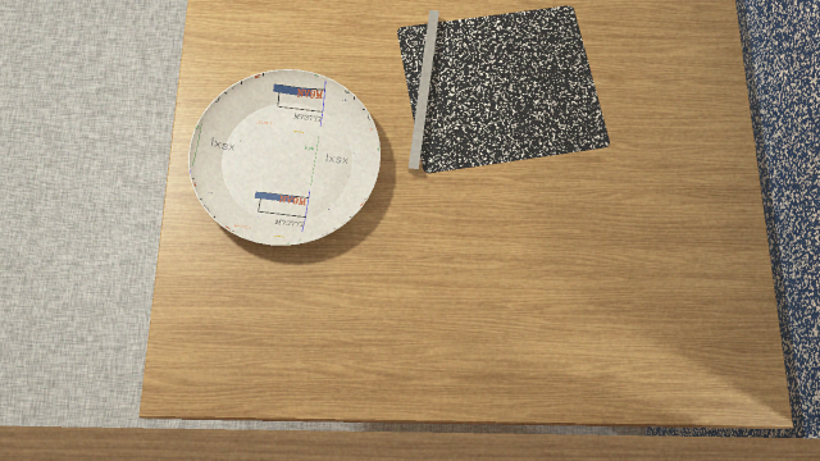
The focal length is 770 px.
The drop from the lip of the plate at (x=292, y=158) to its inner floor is 26 millimetres.
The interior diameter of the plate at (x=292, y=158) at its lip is 258 millimetres.
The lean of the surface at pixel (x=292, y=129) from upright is 90°.
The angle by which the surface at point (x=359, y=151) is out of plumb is 62°.
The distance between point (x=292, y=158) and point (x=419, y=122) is 186 millimetres.
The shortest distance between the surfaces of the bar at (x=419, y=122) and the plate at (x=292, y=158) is 42 millimetres.
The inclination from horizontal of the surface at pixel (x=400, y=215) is 0°.
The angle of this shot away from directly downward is 18°.
